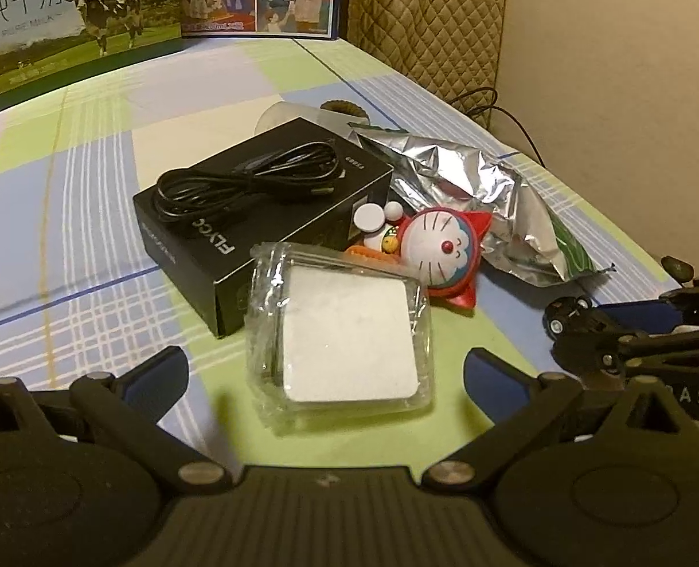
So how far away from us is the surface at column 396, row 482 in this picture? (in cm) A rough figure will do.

The depth is 6 cm.

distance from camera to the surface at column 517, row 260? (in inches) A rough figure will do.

I'd say 9 in.

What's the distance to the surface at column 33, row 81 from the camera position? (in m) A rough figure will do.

I'd say 0.35 m.

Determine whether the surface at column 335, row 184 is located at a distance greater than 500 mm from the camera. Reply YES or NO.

NO

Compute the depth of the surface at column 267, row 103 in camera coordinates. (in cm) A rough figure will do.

Roughly 37 cm from the viewpoint.

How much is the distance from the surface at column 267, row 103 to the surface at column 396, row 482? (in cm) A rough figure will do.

It's about 38 cm.

